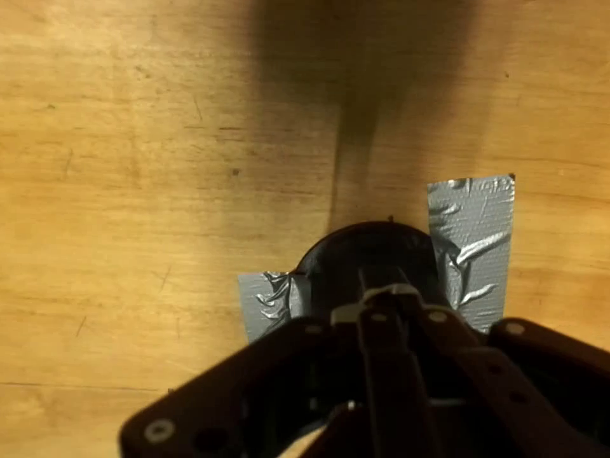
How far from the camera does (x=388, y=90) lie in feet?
0.77

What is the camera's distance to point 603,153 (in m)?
0.25

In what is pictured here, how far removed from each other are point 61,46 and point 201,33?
0.07m

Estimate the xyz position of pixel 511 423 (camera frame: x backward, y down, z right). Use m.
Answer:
(-0.081, 0.033, 0.036)

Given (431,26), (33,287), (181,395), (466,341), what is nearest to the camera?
(181,395)

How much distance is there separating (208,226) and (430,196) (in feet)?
0.41

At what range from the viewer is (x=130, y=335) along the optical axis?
0.29m

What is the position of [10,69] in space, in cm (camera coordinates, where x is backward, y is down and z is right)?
(-22.7, -7.8, -14.4)

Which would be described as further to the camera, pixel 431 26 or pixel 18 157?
pixel 18 157

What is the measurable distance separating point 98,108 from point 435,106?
0.17 metres

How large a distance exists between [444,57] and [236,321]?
0.19m

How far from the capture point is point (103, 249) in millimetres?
269

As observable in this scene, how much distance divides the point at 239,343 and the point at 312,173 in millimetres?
123

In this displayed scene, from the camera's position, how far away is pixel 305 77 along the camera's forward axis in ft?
0.76

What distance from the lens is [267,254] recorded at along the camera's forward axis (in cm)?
27.3

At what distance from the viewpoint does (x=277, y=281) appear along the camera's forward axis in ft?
0.92

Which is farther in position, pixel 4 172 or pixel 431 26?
pixel 4 172

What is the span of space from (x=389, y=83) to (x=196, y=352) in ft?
0.67

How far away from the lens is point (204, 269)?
27.7cm

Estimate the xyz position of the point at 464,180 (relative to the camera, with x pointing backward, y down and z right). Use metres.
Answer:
(-0.257, -0.027, 0.087)

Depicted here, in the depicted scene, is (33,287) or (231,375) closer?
(231,375)

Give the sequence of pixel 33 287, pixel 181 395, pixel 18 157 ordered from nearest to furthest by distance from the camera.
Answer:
pixel 181 395
pixel 18 157
pixel 33 287

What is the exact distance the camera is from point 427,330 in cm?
12.1
